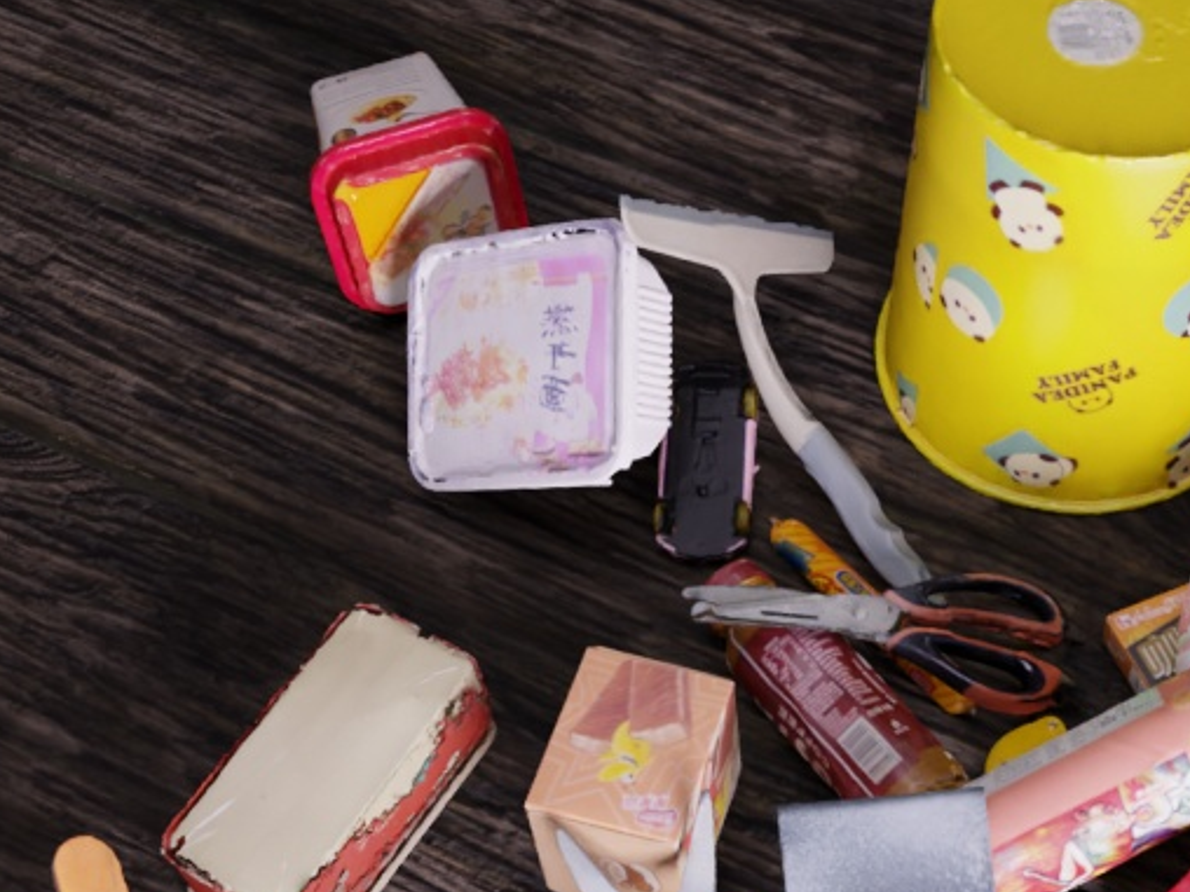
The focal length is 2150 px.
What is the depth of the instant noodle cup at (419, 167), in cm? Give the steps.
Edge pixels: (321, 78), (401, 312)
Actual size: about 14.5 cm
Size in the image = sqrt((401 - 321)^2 + (312 - 78)^2) = 247 px
Depth = focal length * actual size / size in the image = 2150 * 14.5 / 247 = 126.2 cm
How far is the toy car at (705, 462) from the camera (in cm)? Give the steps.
Edge pixels: (714, 363), (700, 561)
Actual size: about 11.1 cm
Size in the image = sqrt((714 - 700)^2 + (561 - 363)^2) = 198 px
Depth = focal length * actual size / size in the image = 2150 * 11.1 / 198 = 120.5 cm
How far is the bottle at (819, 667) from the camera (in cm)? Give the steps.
Edge pixels: (714, 570), (914, 794)
Actual size: about 15.4 cm
Size in the image = sqrt((914 - 714)^2 + (794 - 570)^2) = 300 px
Depth = focal length * actual size / size in the image = 2150 * 15.4 / 300 = 110.4 cm
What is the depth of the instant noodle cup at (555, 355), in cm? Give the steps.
Edge pixels: (537, 225), (537, 490)
Actual size: about 14.3 cm
Size in the image = 490 - 225 = 265 px
Depth = focal length * actual size / size in the image = 2150 * 14.3 / 265 = 116.0 cm
